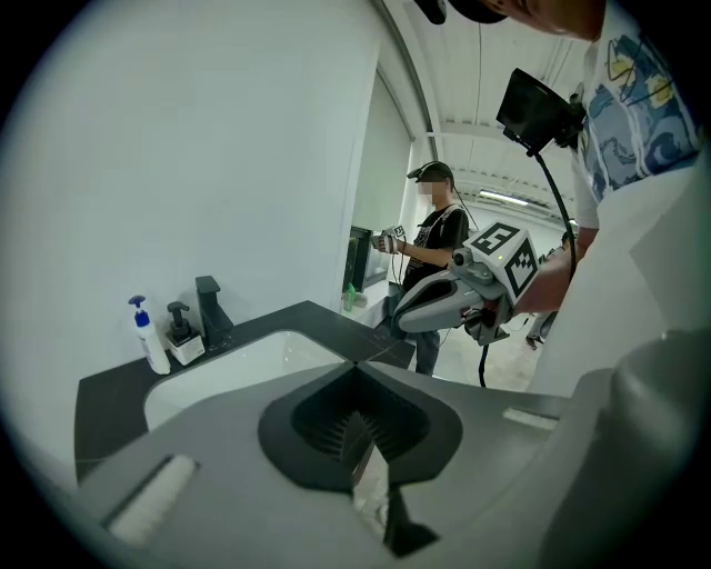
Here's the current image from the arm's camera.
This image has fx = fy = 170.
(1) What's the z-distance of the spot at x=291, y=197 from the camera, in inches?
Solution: ~20.1 inches
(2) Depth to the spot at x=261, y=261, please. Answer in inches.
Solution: ~19.0 inches
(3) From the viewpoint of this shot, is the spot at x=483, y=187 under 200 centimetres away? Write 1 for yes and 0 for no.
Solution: 0
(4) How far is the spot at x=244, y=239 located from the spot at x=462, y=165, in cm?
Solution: ~391.6 centimetres
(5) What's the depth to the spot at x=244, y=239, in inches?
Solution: ~16.3 inches
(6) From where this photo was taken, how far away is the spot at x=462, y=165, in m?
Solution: ~2.568 metres
